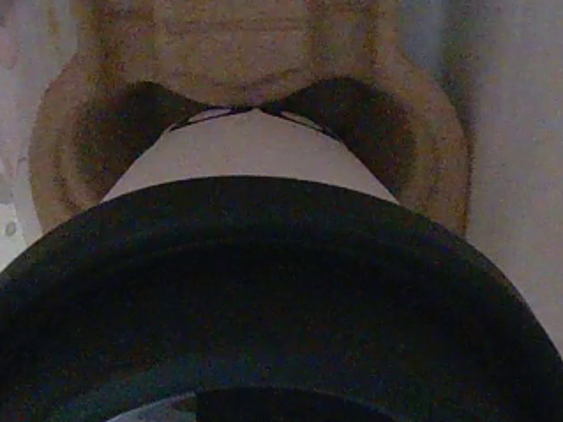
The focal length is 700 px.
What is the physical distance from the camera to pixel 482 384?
0.079m

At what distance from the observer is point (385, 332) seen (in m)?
0.076

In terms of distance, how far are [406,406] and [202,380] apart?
2.1cm

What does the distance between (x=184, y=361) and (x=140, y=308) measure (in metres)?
0.011

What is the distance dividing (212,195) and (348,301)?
2.1 centimetres

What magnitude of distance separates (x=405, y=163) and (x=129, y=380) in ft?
0.486

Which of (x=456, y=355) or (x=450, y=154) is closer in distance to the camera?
(x=456, y=355)

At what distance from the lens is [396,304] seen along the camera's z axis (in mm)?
82

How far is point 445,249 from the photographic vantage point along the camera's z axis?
0.083 meters

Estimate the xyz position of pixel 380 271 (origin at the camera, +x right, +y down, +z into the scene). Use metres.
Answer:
(0.012, 0.007, 0.083)

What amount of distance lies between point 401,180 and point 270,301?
0.138 m

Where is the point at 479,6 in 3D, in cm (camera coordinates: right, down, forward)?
(5.1, -5.3, 18.5)

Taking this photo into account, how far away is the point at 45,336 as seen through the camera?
0.270ft

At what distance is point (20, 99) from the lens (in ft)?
0.668

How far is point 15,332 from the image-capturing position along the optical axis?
3.29 inches

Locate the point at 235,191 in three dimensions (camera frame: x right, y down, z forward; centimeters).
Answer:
(-0.6, -0.2, 8.4)

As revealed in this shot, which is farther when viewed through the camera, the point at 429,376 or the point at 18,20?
the point at 18,20

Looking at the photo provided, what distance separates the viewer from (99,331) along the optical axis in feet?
0.254

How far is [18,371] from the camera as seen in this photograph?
8.1 cm

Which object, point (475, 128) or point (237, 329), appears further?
point (475, 128)

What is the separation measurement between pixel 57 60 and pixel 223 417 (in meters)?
0.152
